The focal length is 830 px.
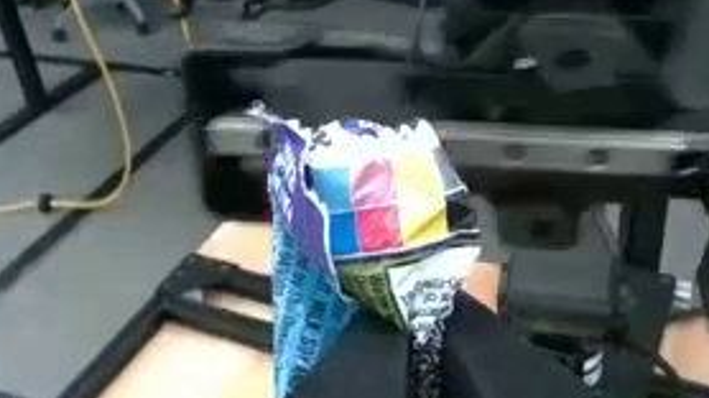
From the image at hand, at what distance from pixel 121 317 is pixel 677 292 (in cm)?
166.5

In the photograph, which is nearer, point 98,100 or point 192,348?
point 192,348

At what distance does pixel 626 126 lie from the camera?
0.213 metres

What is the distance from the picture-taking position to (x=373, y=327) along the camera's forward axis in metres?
0.093

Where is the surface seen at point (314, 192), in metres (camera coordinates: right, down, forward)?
(-0.005, -0.001, 0.100)

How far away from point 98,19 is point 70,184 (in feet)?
4.931

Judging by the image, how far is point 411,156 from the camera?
4.03 inches

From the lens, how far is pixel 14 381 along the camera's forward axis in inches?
77.19

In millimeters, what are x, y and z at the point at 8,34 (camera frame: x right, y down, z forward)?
(-1298, -616, 3012)

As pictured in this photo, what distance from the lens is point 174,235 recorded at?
94.64 inches

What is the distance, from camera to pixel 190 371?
2.390 ft

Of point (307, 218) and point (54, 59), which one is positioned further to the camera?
point (54, 59)

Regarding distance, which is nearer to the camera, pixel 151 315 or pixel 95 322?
pixel 151 315

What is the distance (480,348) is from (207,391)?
2.139 ft

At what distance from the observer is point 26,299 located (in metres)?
2.221

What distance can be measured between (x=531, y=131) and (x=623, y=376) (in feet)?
1.523

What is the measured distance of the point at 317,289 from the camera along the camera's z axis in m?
0.103
